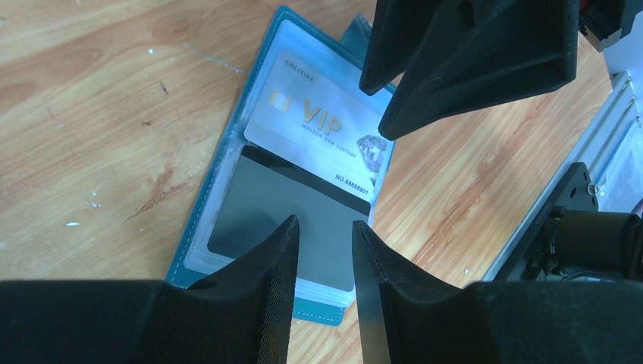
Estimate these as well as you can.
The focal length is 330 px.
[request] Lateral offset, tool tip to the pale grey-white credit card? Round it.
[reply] left by 1 cm
